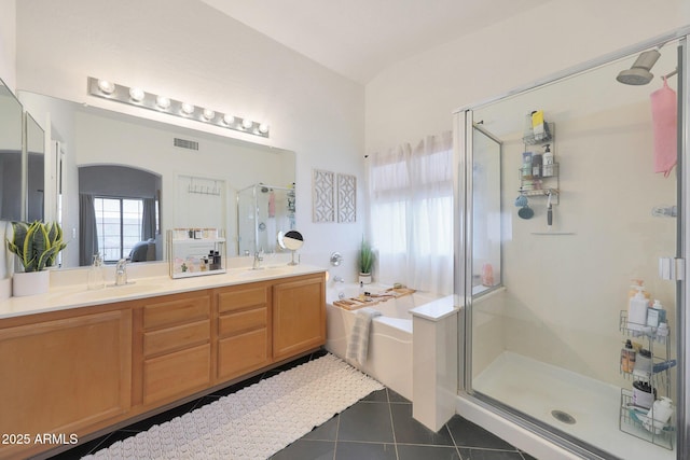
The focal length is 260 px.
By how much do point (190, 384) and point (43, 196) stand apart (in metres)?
1.50

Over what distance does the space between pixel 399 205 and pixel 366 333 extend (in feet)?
5.32

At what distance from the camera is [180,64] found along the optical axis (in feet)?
7.24

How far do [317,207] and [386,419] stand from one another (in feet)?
6.98

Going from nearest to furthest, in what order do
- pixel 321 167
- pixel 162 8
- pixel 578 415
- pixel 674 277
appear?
1. pixel 674 277
2. pixel 578 415
3. pixel 162 8
4. pixel 321 167

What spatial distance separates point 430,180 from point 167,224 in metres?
2.51

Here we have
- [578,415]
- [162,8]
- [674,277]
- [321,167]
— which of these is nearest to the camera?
[674,277]

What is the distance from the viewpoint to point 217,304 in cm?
185

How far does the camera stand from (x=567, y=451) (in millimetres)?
1326

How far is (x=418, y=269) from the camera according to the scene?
2.99m

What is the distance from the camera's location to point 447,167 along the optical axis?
2.69 m

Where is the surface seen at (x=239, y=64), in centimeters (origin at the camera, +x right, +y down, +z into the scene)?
(-101, -159, 253)

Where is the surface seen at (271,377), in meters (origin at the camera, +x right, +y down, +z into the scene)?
(-0.60, 1.20, 2.13)

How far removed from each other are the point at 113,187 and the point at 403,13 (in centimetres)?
280

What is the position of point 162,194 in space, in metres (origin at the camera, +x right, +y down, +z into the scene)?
(-1.45, -0.28, 2.09)

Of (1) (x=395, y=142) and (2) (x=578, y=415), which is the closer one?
(2) (x=578, y=415)

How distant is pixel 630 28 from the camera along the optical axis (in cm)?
183

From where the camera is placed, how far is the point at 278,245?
2.79 metres

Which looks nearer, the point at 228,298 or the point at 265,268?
the point at 228,298

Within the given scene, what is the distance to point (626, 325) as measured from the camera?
5.80ft

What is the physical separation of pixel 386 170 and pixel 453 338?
2.16 m

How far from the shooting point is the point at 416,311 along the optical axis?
1.68m

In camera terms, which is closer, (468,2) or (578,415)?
(578,415)
